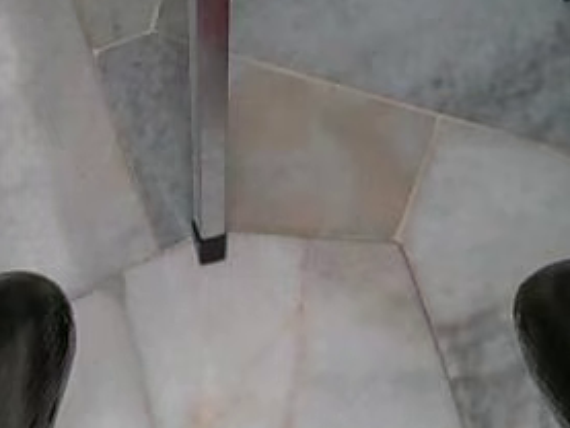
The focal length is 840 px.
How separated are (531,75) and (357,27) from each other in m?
0.152

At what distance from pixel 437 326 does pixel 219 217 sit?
197 millimetres

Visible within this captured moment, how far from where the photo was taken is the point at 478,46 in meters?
0.702

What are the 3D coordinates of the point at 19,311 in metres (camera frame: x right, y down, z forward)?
(-0.027, 0.010, 0.083)

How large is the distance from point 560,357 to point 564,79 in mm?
664

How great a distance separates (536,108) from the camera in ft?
2.328

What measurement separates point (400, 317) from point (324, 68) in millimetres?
203

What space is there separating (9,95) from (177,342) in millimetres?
227

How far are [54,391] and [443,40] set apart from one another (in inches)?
25.10

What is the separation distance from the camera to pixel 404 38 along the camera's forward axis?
68.6 centimetres

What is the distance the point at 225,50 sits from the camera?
0.454m

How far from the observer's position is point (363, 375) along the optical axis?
0.648 meters

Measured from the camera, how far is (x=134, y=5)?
2.091 ft

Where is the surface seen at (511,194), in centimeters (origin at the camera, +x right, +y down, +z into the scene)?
(18.0, -1.5, 69.5)

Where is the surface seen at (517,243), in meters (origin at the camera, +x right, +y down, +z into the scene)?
(0.184, 0.025, 0.691)

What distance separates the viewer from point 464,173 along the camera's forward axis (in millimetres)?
687

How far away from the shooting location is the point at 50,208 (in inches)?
24.01

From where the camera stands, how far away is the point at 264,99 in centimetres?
65.1
